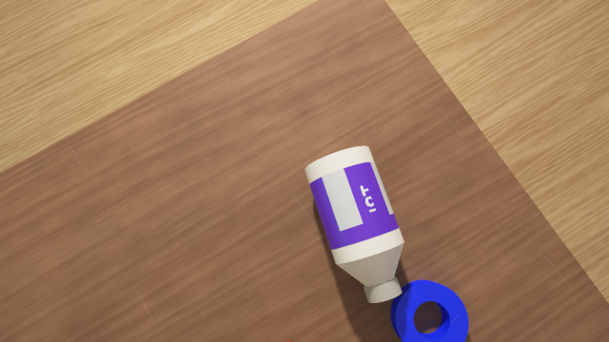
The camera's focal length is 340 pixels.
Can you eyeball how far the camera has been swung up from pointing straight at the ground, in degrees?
11
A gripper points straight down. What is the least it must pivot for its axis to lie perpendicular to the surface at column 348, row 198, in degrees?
10
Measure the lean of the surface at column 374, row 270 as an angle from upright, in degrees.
52
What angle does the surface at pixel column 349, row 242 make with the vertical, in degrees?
58
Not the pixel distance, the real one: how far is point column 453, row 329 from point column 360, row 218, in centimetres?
13
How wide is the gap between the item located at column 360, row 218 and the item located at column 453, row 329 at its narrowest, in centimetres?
1
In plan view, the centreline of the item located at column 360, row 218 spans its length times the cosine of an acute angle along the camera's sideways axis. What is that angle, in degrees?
72
